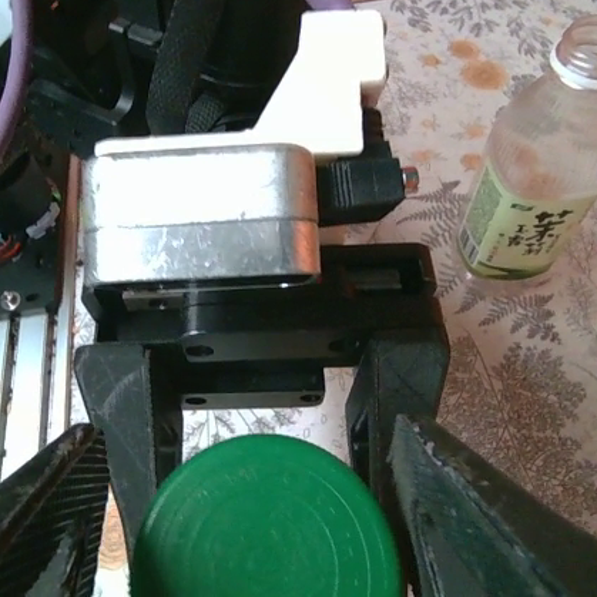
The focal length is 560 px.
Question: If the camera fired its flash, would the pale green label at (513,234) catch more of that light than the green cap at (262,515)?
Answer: No.

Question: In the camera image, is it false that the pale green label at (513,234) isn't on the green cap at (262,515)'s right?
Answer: Yes.

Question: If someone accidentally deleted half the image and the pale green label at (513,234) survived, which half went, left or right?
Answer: Left.

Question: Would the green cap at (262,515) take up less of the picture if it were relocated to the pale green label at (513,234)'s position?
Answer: Yes.

